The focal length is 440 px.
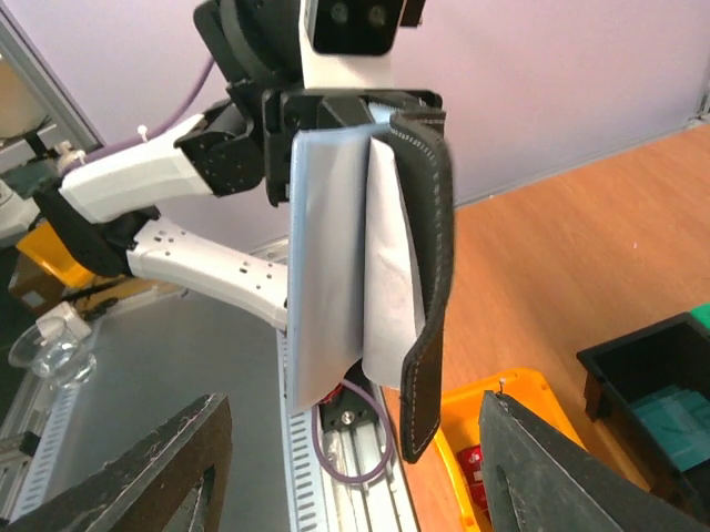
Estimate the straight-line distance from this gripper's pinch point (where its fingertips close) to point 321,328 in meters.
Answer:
0.052

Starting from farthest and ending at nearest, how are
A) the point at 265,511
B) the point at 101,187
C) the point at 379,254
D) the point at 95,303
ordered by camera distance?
the point at 95,303
the point at 265,511
the point at 101,187
the point at 379,254

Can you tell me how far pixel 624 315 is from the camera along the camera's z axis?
1.738 feet

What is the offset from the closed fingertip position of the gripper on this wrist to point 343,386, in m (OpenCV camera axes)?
(-0.011, 0.122, 0.456)

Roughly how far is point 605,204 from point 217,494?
0.728m

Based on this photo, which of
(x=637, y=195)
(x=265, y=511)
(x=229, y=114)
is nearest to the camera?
(x=229, y=114)

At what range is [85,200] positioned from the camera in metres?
0.427

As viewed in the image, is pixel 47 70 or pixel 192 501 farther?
pixel 47 70

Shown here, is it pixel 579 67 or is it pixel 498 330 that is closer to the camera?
pixel 498 330

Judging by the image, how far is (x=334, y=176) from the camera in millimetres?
124

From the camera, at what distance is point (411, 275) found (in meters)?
0.130

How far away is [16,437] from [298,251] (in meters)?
0.730

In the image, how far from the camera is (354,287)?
0.151 meters

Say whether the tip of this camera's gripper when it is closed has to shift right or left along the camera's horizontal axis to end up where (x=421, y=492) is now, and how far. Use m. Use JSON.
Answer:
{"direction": "right", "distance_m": 0.071}

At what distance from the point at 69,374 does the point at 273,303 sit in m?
0.442

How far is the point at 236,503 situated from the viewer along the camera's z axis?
49.2 cm

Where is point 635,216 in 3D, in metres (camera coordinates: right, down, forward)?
(0.417, -0.068, 0.635)

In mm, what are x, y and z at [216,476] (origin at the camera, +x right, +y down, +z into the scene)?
(-28, 44, 89)

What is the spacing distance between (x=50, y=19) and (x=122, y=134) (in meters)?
0.160

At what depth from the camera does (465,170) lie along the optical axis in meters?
0.801

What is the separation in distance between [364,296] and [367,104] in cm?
10.7

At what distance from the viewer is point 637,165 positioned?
27.99 inches

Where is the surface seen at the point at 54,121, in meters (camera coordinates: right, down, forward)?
(-0.413, -0.197, 0.599)

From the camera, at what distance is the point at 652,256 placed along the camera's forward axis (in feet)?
1.892

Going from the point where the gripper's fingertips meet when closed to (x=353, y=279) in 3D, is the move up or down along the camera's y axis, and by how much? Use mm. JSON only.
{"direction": "up", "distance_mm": 28}

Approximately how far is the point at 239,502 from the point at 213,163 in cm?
38.3

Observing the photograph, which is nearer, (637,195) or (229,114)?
(229,114)
